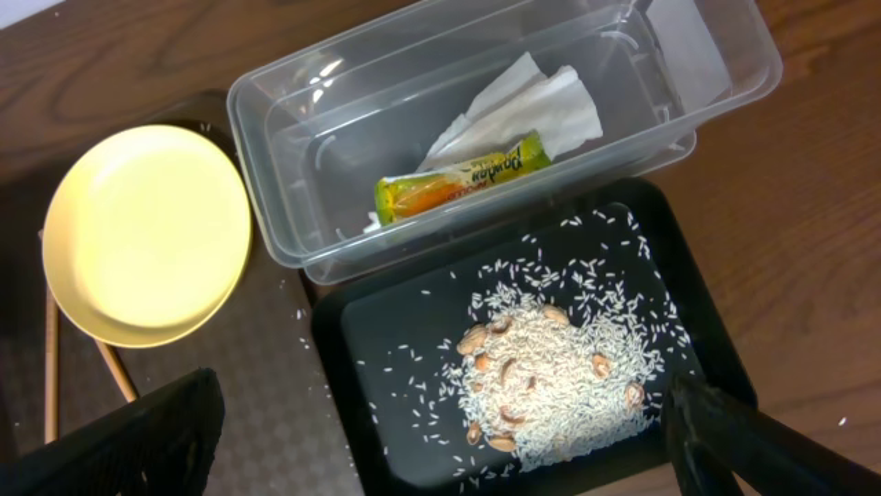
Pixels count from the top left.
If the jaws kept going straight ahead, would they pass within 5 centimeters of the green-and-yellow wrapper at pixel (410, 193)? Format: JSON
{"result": true}

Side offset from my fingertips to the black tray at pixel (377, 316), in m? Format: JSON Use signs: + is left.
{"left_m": 0.048}

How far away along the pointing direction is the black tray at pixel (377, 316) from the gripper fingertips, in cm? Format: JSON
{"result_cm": 22.9}

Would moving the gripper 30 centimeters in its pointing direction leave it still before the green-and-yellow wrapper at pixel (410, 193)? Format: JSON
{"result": false}

